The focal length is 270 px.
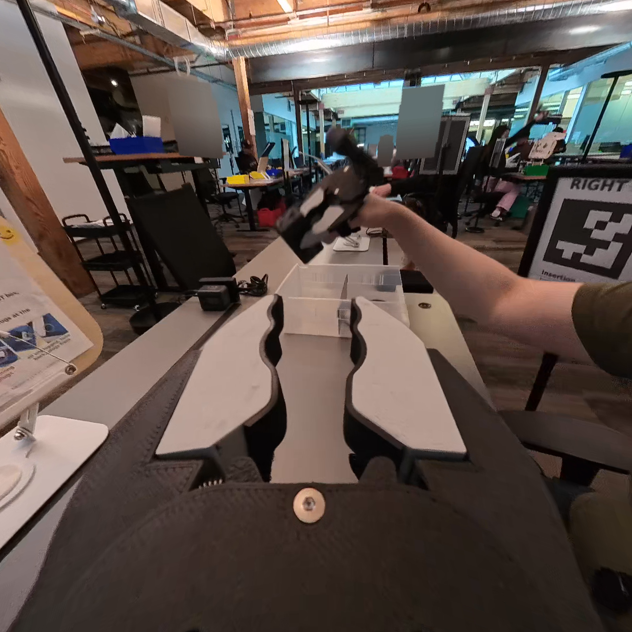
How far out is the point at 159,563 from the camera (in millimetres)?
43

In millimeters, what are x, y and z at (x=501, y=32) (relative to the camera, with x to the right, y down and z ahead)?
(2881, -4408, 4225)

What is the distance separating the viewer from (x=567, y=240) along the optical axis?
0.643 m

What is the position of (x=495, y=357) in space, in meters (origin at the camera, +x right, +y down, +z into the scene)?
(1.061, 0.252, 1.591)

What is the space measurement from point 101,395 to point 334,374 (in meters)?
0.431

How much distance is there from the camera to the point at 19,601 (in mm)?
263

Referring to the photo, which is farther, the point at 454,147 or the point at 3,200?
the point at 3,200

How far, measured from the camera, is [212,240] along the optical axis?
124.7 centimetres

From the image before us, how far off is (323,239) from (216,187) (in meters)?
5.147

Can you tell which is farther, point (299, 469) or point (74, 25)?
point (74, 25)

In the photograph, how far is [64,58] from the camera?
404.7cm

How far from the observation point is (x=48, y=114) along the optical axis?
3.856 m

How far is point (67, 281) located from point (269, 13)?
5.313 metres

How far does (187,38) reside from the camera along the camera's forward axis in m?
4.188

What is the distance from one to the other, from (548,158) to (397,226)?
527.2 cm

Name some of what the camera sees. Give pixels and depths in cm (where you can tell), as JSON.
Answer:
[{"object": "clear divided plastic box", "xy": [341, 291]}, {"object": "white stand", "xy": [70, 440], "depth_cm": 41.4}, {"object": "table", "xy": [309, 396], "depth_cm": 47.3}, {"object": "marker sign", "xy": [588, 235], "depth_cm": 60.4}, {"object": "coiled black cord", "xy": [255, 284]}, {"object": "black charger block", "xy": [219, 293], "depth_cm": 73.2}]

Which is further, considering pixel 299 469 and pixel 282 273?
pixel 282 273

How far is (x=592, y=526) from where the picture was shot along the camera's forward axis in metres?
0.334
